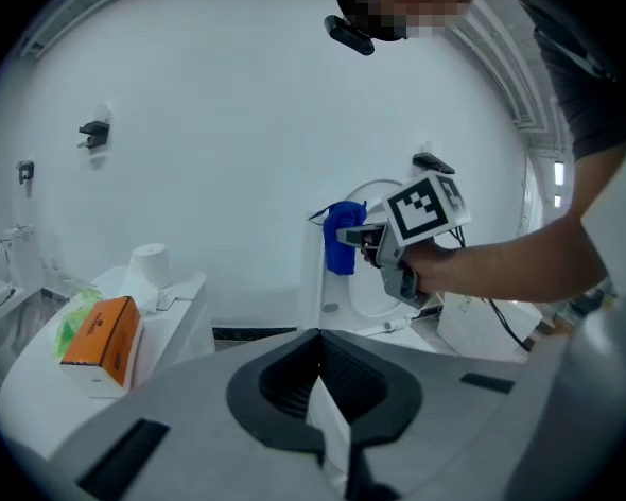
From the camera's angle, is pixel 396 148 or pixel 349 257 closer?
pixel 349 257

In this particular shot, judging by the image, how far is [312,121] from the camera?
1.879 feet

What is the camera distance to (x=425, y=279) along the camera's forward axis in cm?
18.0

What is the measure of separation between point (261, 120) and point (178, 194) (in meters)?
0.459

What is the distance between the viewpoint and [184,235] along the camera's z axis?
1.930 feet

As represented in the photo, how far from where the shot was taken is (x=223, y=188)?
0.580 meters

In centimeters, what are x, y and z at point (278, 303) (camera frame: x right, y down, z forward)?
(-17.2, 26.1, 76.6)

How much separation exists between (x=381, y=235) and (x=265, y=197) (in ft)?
1.801

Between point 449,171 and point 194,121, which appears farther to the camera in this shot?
point 449,171

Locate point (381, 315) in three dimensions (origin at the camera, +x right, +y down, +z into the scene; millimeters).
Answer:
(198, 190, 425)

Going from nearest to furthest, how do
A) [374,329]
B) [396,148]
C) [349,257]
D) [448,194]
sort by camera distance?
[448,194] < [349,257] < [374,329] < [396,148]

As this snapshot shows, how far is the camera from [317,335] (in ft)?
0.320

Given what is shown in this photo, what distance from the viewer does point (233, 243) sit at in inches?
25.51

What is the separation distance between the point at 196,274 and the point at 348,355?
522 mm

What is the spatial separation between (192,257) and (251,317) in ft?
1.346

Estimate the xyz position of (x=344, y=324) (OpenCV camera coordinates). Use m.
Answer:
(0.081, 0.192, 0.390)

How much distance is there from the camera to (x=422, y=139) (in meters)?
0.685

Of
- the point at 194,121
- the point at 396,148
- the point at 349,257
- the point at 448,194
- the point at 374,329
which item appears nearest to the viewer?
the point at 448,194

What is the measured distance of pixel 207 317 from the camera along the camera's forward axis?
0.433 m

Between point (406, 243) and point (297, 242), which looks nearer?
point (406, 243)

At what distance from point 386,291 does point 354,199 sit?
0.202 meters

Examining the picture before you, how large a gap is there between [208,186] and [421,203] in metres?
0.715

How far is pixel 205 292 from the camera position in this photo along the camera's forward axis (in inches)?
16.72
